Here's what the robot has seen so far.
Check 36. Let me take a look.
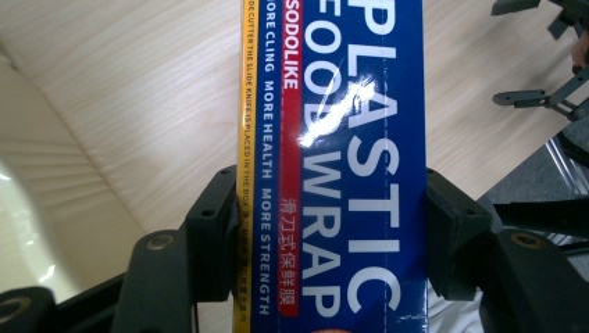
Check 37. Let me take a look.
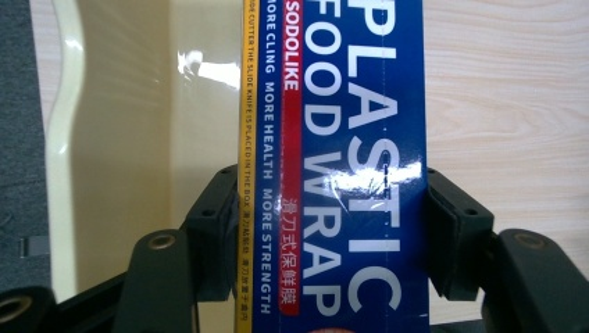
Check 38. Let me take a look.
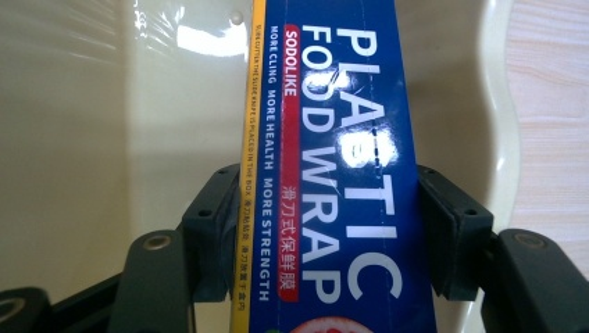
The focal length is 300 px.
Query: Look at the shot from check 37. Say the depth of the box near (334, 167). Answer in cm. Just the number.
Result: 8.5
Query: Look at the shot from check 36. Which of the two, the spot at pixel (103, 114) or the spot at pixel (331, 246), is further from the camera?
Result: spot at pixel (103, 114)
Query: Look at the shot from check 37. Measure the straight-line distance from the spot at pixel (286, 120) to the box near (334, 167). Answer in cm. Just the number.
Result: 1.9
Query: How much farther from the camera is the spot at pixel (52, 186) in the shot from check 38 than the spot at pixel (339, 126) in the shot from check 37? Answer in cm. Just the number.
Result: 4.6
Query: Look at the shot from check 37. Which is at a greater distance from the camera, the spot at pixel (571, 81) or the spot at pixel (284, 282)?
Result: spot at pixel (571, 81)
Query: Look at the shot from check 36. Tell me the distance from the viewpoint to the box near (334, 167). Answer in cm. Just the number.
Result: 8.5
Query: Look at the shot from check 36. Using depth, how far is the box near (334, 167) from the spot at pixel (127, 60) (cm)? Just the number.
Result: 26.5
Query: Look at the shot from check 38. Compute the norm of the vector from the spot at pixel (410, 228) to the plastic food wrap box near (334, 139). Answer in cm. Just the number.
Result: 3.4
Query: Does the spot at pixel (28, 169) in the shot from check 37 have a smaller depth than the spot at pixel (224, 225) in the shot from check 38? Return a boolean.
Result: false
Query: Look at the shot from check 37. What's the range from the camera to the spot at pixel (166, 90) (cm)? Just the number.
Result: 26.3
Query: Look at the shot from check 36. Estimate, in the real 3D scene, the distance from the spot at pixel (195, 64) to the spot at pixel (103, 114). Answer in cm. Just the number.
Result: 9.3
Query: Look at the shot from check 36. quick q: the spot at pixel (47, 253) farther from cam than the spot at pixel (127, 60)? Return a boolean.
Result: false
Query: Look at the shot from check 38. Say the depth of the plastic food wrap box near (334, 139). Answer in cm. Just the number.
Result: 9.0
